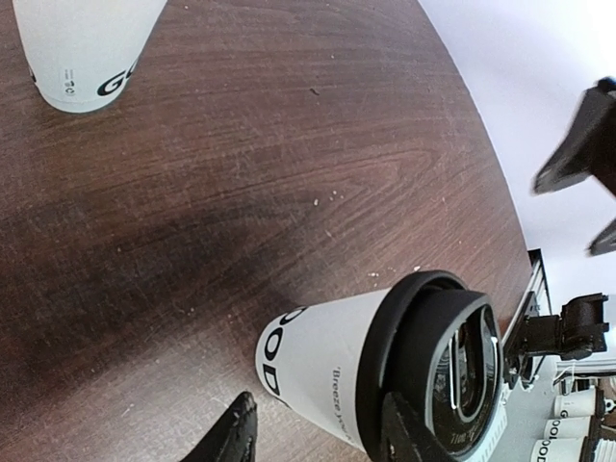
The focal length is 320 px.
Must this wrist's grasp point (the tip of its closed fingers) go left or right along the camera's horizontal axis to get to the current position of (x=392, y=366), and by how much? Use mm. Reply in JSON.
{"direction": "right", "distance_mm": 23}

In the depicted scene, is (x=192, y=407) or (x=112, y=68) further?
(x=192, y=407)

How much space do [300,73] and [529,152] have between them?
501 mm

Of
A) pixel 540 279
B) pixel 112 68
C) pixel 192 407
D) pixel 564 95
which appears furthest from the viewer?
pixel 540 279

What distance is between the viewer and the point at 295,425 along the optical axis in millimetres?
191

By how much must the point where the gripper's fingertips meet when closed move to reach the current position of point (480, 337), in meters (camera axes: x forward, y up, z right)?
(0.019, 0.015, 0.064)

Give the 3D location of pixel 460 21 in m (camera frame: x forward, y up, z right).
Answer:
(0.500, 0.435, 0.287)

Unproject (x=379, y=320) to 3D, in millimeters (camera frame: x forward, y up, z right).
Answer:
(103, -26, 21)

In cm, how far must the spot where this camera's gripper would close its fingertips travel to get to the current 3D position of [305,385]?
3.3

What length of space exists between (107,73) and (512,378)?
21.85 inches

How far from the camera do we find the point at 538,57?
43.0cm

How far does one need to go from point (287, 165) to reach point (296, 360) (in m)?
0.142

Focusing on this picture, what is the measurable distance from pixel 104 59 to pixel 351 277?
8.40 inches

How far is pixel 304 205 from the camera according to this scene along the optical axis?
9.08 inches

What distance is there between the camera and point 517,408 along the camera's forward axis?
0.405m

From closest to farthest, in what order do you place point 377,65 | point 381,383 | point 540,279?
1. point 381,383
2. point 377,65
3. point 540,279

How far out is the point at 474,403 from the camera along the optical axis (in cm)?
11.0

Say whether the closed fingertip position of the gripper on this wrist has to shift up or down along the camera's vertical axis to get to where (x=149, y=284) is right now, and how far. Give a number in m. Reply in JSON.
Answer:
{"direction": "up", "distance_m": 0.029}

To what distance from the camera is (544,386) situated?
0.509m

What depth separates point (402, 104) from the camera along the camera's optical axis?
344 mm

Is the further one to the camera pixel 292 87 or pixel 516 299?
pixel 516 299

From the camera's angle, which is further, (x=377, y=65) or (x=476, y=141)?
(x=476, y=141)

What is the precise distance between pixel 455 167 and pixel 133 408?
0.421 m

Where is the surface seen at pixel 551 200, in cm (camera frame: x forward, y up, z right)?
(52.1, 7.9, 46.2)

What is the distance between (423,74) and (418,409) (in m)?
0.445

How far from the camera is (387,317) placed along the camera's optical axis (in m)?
0.102

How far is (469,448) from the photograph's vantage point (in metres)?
0.101
